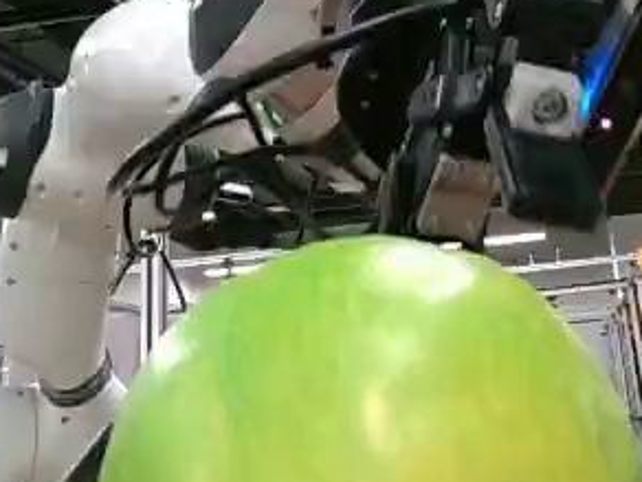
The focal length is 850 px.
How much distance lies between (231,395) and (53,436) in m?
0.83

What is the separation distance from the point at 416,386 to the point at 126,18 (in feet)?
1.75

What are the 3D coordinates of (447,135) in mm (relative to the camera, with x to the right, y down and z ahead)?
(43, -36, 288)

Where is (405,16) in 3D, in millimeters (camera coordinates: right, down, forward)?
(31, -82, 305)

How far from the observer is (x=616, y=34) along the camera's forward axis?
1.015 ft

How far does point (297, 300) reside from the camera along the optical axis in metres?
0.12

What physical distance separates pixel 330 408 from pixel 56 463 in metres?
0.85

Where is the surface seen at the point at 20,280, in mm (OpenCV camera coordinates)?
(-250, 30, 767)

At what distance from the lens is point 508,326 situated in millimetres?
117

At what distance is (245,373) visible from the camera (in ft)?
0.37

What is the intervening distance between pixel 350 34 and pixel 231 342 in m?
0.22

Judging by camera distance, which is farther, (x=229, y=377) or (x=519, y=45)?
(x=519, y=45)

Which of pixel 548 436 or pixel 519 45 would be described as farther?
pixel 519 45

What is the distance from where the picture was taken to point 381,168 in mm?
359

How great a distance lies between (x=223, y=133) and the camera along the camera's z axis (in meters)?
0.56

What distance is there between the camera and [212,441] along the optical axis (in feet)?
0.36

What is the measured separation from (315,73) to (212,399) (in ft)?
0.96

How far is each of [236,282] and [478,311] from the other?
0.120 ft

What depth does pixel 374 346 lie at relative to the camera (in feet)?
0.36

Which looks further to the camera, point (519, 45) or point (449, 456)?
point (519, 45)

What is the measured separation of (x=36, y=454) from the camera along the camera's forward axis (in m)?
0.88
